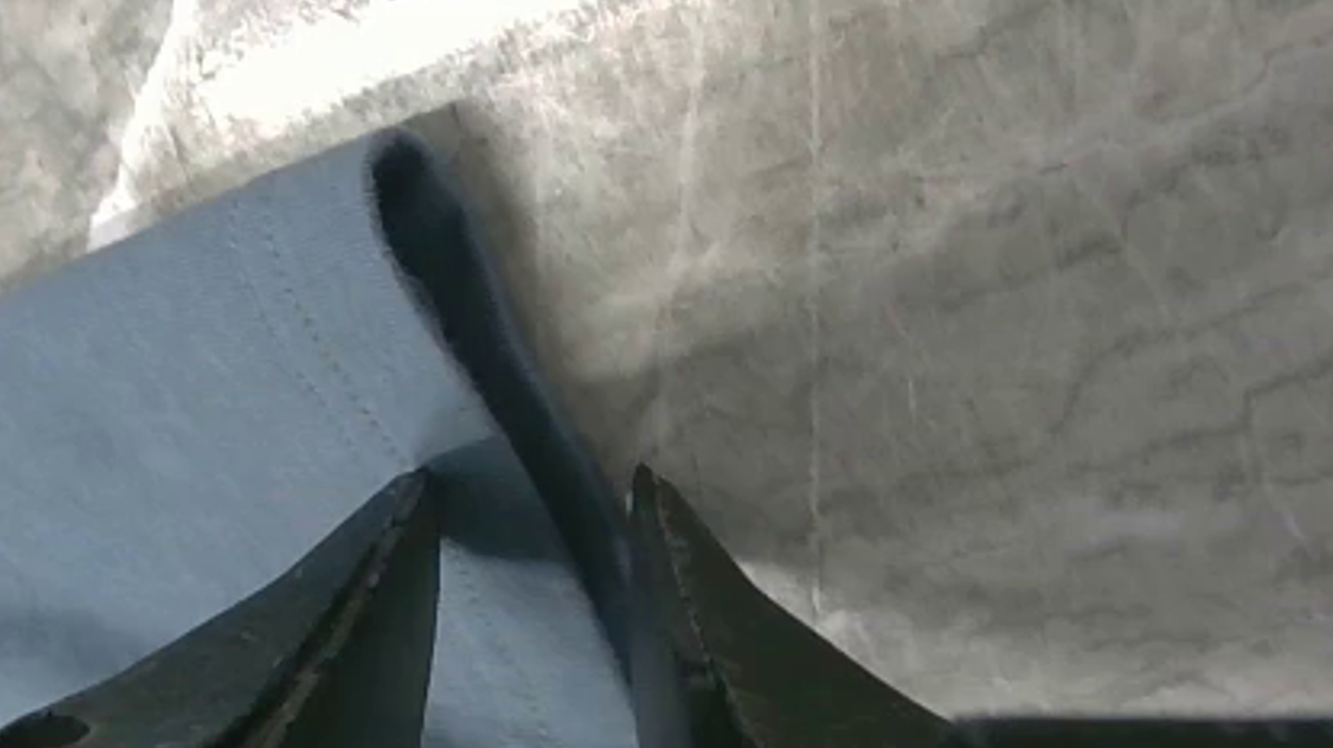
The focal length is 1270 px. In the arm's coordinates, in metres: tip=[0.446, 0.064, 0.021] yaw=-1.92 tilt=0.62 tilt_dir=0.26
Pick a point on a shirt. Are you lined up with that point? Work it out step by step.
Shirt: pixel (1, 521)
Spot straight below the gripper: (541, 495)
Offset right in the image: about -0.092 m
Offset up in the image: about -0.023 m
Image right, in the arm's axes = (cos(yaw), sin(yaw)) = (cos(-1.92), sin(-1.92)) = (-0.342, -0.940)
Image up, in the arm's axes = (-sin(yaw), cos(yaw)) = (0.940, -0.342)
Move = offset right * image right + offset up * image up = -0.092 * (-0.342, -0.940) + (-0.023) * (0.940, -0.342) = (0.010, 0.094) m
New position = tip + move = (0.446, 0.064) + (0.010, 0.094) = (0.456, 0.158) m
Length of the move = sqrt(0.010^2 + 0.094^2) = 0.095 m
Lined up (within 0.02 m)? 0.095 >= 0.02, so no
